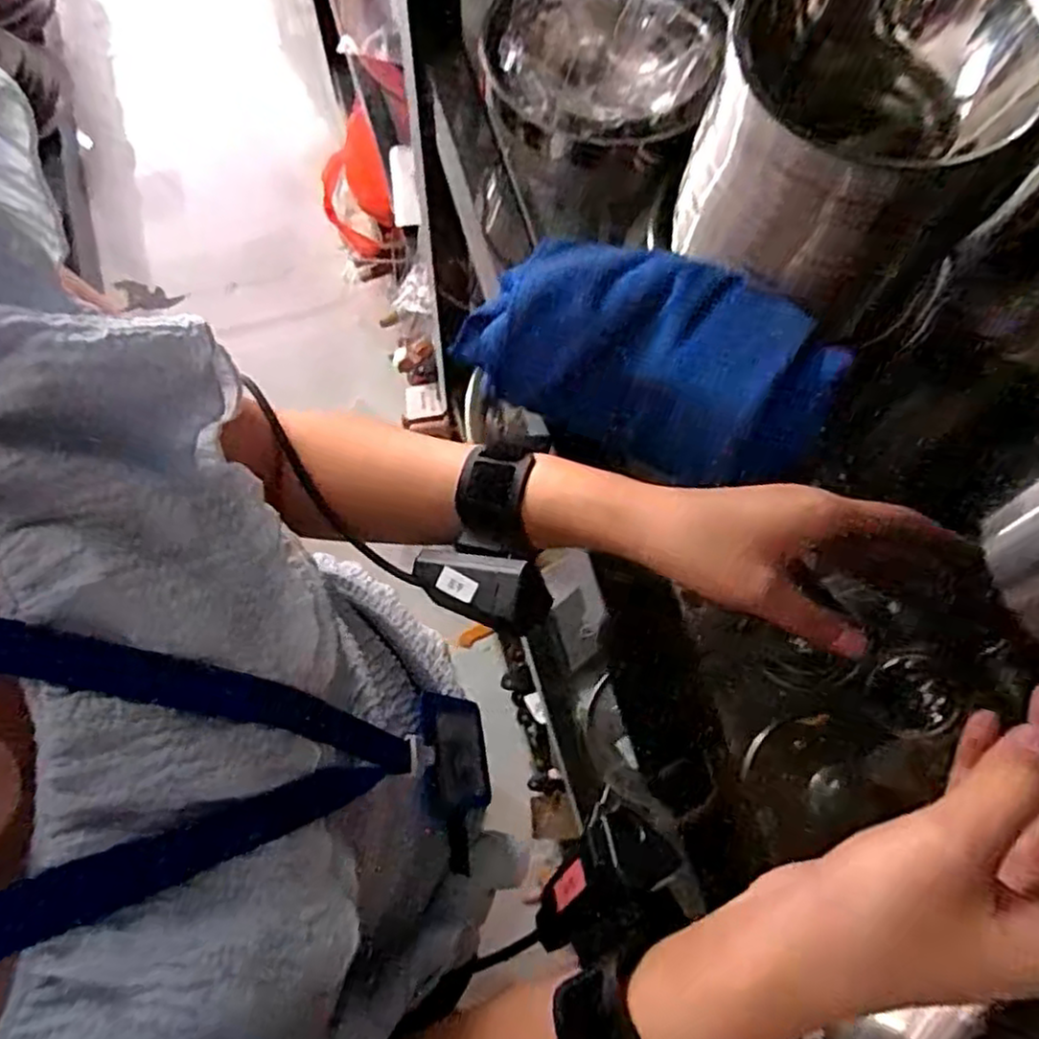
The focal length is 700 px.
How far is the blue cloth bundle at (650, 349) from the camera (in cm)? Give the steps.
Edge pixels: (467, 315), (812, 457)
Actual size ≈ 20.8 cm
Size in pixels = √((812 - 467)² + (457 - 315)²) = 373 px
Distance from the camera = focal length · actual size / size in pixels = 700 · 20.8 / 373 = 39.0 cm
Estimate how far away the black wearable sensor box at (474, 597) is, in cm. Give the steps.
Edge pixels: (411, 573), (552, 602)
Actual size ≈ 7.1 cm
Size in pixels = √((552 - 411)² + (602 - 573)²) = 144 px
Distance from the camera = focal length · actual size / size in pixels = 700 · 7.1 / 144 = 34.5 cm
